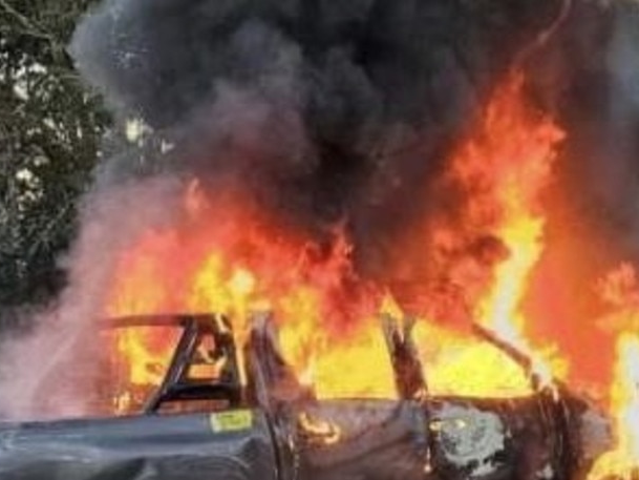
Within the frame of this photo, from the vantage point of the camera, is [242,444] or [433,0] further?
[433,0]

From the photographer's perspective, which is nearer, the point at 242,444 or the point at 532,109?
the point at 242,444

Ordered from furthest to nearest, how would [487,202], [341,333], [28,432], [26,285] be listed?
[26,285]
[487,202]
[341,333]
[28,432]

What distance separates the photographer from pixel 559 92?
29.9 feet

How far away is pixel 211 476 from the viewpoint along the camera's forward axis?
238 inches

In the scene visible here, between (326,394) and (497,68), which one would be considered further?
(497,68)

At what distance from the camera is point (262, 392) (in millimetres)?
6372

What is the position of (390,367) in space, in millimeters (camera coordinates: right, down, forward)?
(362, 644, 6845)

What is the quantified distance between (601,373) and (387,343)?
1.74 meters

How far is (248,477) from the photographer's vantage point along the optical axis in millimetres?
6150

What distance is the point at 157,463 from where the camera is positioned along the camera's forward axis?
233 inches

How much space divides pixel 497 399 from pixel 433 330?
1.62 feet

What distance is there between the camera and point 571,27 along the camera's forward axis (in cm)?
923

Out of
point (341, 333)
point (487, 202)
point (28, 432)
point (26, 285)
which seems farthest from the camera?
point (26, 285)

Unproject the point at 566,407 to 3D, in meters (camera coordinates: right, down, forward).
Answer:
(1.32, 0.90, 7.26)

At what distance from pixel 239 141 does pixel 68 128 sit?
1271 cm

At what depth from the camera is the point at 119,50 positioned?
8.97m

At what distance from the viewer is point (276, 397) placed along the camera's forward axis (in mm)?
6391

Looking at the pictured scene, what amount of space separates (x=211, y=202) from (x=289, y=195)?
18.4 inches

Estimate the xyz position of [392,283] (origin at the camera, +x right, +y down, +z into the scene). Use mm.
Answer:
(412, 242, 7600)

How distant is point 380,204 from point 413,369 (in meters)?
1.49

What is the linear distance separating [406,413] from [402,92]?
89.7 inches

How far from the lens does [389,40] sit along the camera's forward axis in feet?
27.1
